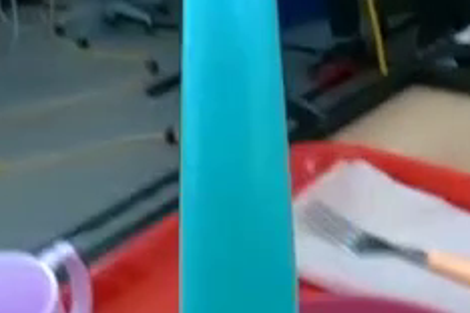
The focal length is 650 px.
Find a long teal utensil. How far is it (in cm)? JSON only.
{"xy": [238, 303], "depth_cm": 10.0}
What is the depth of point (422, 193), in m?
0.479
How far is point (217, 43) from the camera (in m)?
0.105
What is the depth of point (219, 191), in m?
0.102
